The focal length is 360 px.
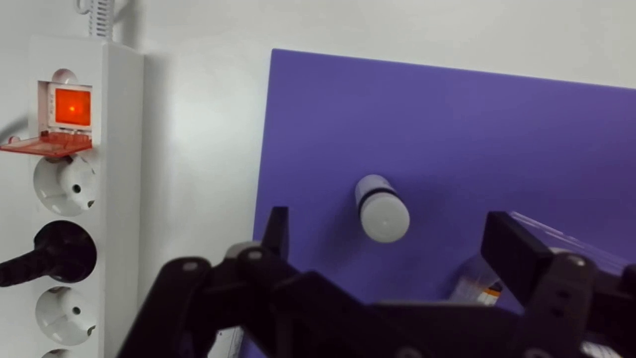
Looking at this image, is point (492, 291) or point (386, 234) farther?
point (492, 291)

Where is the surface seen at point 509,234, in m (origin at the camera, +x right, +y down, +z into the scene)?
(0.073, 0.021, 0.140)

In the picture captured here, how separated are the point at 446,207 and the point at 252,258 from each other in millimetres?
164

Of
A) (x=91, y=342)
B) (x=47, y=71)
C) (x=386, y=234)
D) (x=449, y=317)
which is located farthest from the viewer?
(x=91, y=342)

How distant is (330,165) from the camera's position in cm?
24.1

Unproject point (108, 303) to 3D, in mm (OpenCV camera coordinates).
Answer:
(-134, 77, 230)

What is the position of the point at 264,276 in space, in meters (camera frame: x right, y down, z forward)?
(-0.016, 0.028, 0.104)

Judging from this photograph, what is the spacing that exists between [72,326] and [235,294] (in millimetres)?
200

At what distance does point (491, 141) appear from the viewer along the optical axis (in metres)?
0.232

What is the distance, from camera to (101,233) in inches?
8.63

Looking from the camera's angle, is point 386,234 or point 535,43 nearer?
point 386,234

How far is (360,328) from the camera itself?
0.077m

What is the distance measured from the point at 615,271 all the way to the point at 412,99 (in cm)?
17.4

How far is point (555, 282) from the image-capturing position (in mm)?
97

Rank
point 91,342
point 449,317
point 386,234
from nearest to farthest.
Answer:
1. point 449,317
2. point 386,234
3. point 91,342

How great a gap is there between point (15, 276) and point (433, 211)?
0.236m

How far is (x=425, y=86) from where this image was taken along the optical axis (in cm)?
23.0

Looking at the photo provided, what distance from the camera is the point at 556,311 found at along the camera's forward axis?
86 millimetres

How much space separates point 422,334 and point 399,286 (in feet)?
0.562

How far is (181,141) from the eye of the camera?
0.247 m

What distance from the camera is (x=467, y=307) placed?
3.80 inches

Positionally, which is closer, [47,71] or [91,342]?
[47,71]

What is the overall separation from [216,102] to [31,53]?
103 millimetres
